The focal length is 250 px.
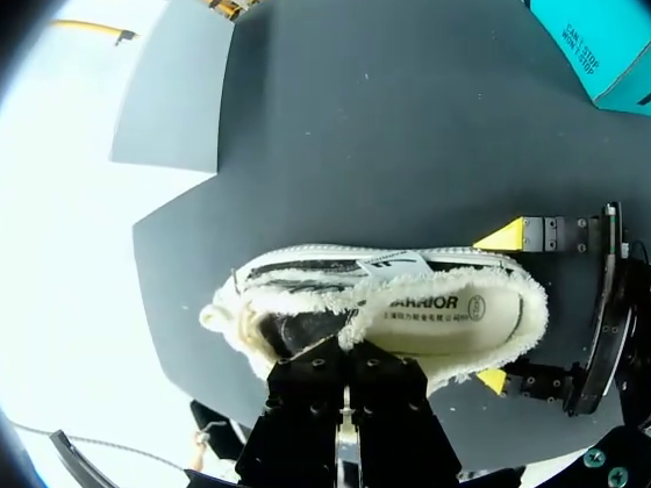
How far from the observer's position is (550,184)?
11.9 cm

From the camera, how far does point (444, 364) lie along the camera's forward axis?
0.389 feet

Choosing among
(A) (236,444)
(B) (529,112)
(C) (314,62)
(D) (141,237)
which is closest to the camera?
(B) (529,112)

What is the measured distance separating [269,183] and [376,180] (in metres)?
0.11

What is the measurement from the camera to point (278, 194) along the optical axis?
23.0 cm

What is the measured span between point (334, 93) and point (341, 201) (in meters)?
0.10

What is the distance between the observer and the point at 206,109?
0.822ft

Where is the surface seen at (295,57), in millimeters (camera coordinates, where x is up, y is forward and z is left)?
(207, 214, 38)

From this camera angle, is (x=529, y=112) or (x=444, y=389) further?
(x=444, y=389)

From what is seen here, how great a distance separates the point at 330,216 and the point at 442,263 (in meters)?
0.10

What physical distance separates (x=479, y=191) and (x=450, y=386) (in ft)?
0.53

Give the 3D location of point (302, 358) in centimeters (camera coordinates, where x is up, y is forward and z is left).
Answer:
(-4.4, 8.8, 0.9)

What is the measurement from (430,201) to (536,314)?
10.9cm

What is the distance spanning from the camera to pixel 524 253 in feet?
0.44

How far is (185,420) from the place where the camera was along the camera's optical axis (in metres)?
0.98

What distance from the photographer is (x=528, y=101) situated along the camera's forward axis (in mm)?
118

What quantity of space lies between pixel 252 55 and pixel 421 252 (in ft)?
1.04

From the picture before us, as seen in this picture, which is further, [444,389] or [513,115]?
[444,389]

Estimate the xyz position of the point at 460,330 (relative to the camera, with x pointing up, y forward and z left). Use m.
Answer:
(-0.057, 0.137, -0.088)

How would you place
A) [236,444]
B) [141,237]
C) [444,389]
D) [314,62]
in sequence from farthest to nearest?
[236,444] → [141,237] → [314,62] → [444,389]

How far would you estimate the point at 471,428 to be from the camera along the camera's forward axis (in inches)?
5.94

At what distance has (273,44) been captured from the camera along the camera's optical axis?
228 mm
